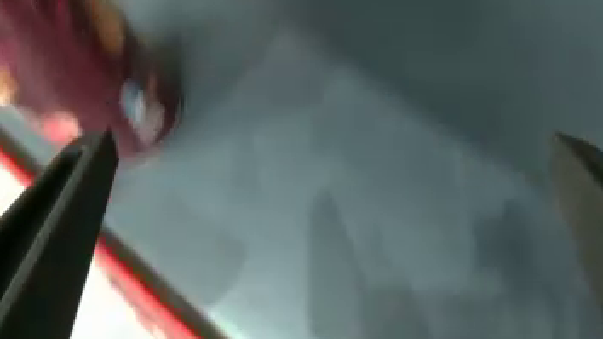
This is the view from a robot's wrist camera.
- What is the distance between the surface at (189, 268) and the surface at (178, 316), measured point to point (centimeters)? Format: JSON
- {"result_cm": 2}
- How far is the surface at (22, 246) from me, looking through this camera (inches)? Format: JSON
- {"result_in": 4}
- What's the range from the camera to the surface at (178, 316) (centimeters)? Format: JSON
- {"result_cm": 26}
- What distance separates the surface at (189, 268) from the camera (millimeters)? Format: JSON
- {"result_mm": 267}
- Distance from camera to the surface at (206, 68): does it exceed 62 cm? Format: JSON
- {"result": false}
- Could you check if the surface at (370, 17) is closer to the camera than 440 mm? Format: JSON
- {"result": true}
